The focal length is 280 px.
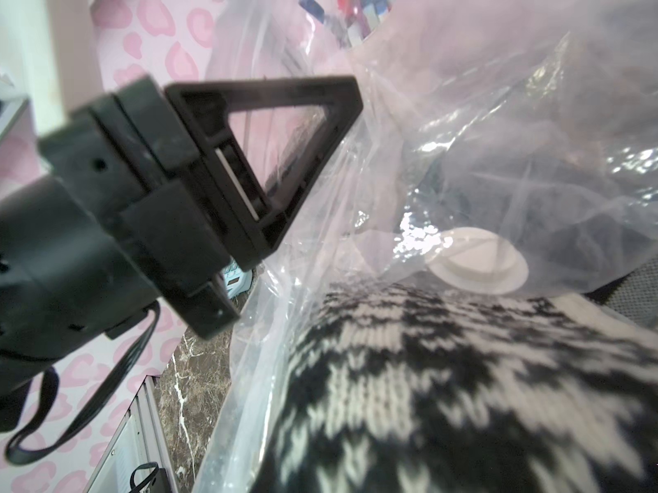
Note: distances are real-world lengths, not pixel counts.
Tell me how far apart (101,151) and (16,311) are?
62 millimetres

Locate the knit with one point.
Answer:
(450, 384)

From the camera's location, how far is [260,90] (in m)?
0.10

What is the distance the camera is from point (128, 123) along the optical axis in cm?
6.1

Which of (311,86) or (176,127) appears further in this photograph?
(311,86)

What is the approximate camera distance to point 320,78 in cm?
11.3

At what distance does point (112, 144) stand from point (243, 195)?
4.3 cm

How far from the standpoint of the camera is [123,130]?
0.06 m

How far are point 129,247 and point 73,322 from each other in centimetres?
4.4

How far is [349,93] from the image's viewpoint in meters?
0.12

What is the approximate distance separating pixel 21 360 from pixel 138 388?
648 mm

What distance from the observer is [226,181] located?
9.0cm

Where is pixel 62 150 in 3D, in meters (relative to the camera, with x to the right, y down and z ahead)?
(-0.058, -0.019, 0.056)

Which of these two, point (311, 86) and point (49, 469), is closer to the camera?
point (311, 86)

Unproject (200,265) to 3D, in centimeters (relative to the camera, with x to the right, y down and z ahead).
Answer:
(-3.6, 0.5, 7.4)

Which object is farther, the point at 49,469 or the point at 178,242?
the point at 49,469

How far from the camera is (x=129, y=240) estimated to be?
6.6cm

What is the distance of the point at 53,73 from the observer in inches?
2.65
